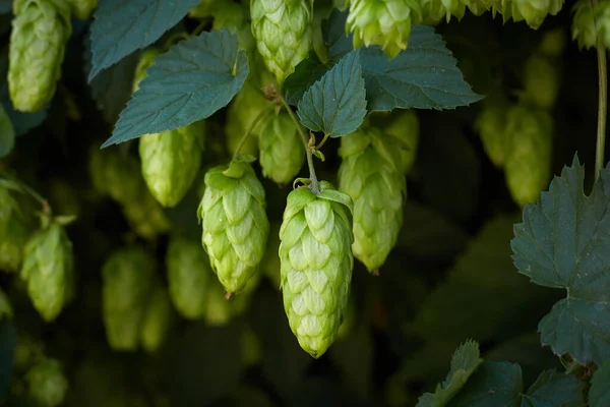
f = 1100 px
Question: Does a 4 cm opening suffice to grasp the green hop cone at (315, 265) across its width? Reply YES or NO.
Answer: YES

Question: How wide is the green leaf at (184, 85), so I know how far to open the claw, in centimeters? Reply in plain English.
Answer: The width across the green leaf at (184, 85) works out to 2 cm.

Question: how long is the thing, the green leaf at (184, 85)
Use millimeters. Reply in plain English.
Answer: The overall length of the green leaf at (184, 85) works out to 50 mm.

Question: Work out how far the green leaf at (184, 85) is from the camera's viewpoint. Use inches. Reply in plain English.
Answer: The distance from the camera to the green leaf at (184, 85) is 13 in.

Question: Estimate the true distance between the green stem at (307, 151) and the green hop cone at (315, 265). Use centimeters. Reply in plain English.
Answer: The direct distance between the green stem at (307, 151) and the green hop cone at (315, 265) works out to 4 cm.

